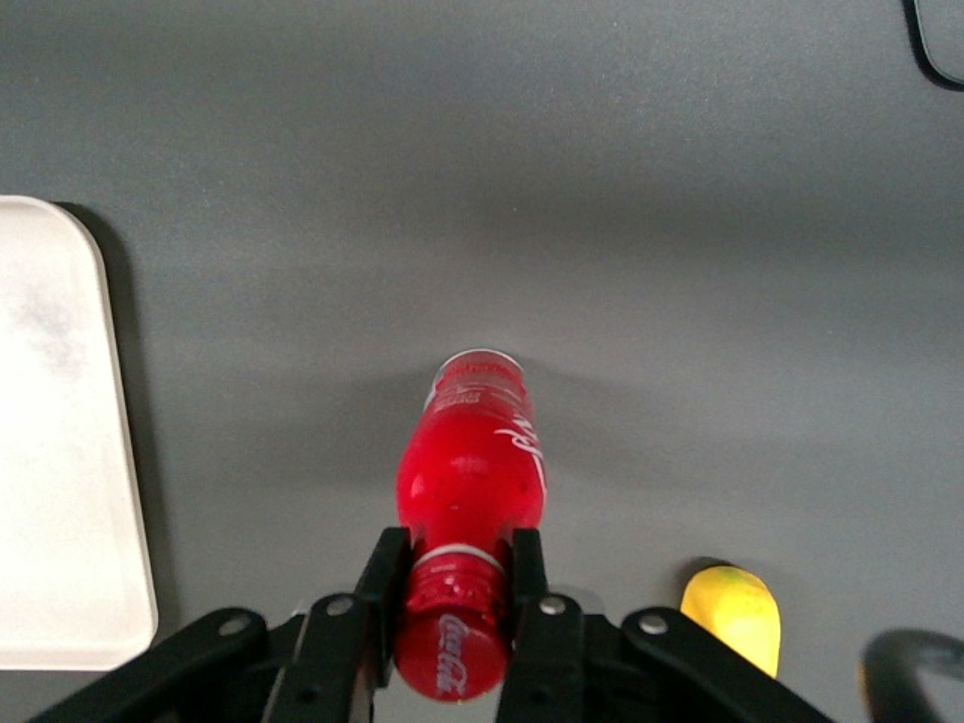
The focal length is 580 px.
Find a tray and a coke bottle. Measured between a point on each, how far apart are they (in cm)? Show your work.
Tray: at (62, 496), depth ≈ 31.9 cm
Coke bottle: at (469, 466), depth ≈ 17.0 cm
Offset across the image ≈ 23.5 cm
Depth offset = 31.9 − 17.0 = 14.9 cm
Distance = √(offset across the image² + depth offset²) = √(23.5² + 14.9²) = 27.8 cm
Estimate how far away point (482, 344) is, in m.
0.295
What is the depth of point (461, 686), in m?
0.122
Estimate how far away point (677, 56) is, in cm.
26.3
